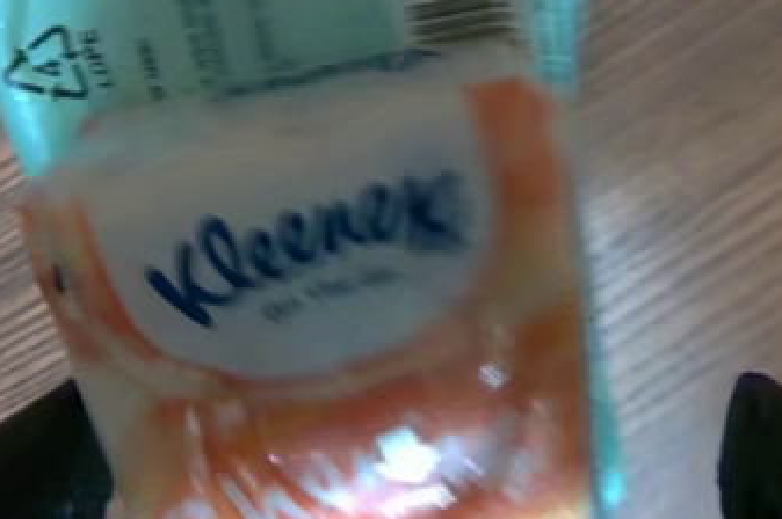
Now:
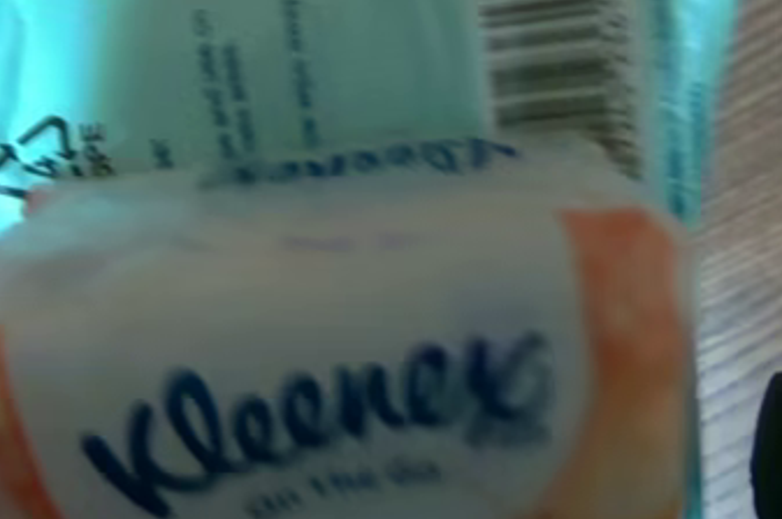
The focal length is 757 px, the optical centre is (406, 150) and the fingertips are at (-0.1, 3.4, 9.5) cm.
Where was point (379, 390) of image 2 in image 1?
[344, 218]
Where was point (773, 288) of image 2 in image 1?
[691, 205]
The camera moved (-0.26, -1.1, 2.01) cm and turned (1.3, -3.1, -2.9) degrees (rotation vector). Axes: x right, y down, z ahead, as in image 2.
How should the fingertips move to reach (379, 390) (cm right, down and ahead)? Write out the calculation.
Same point in image 1: (344, 218)
Lens distortion: small
With the camera's turn undone = (344, 218) rotated by (-1.3, 3.1, 2.9) degrees = (381, 233)
Shift in y = 233 − 390 = -157 px
Pixels from centre = 233 − 150 = 83 px
Depth = (focal length × move down − pixels from centre × move ahead) ÷ shift = (757 × (-1.1) − 83 × 2.01) ÷ (-157) = (-832.7 − 166.83) ÷ (-157) = -999.53 ÷ (-157) = 6.4 cm
Right of the camera = (x − centre x) × depth ÷ focal length = (379 − 406) × 6.4 ÷ 757 = -0.2 cm
Down from the camera = (y − centre y) × depth ÷ focal length = (390 − 150) × 6.4 ÷ 757 = 2.0 cm
From the fingertips = (right, down, depth) − fingertips = (-0.2, 2.0, 6.4) − (-0.1, 3.4, 9.5) = (-0.1, -1.4, -3.1) cm
Between the fingers? no
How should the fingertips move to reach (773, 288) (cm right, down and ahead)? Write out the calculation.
Same point in image 1: (691, 205)
Lens distortion: small
With the camera's turn undone = (691, 205) rotated by (-1.3, 3.1, 2.9) degrees = (736, 239)
Shift in y = 239 − 288 = -49 px
Pixels from centre = 239 − 150 = 89 px
Depth = (focal length × move down − pixels from centre × move ahead) ÷ shift = (757 × (-1.1) − 89 × 2.01) ÷ (-49) = (-832.7 − 178.89) ÷ (-49) = -1011.59 ÷ (-49) = 20.6 cm
Right of the camera = (x − centre x) × depth ÷ focal length = (773 − 406) × 20.6 ÷ 757 = 10.0 cm
Down from the camera = (y − centre y) × depth ÷ focal length = (288 − 150) × 20.6 ÷ 757 = 3.8 cm
From the fingertips = (right, down, depth) − fingertips = (10.0, 3.8, 20.6) − (-0.1, 3.4, 9.5) = (10.1, 0.4, 11.1) cm
Between the fingers? no
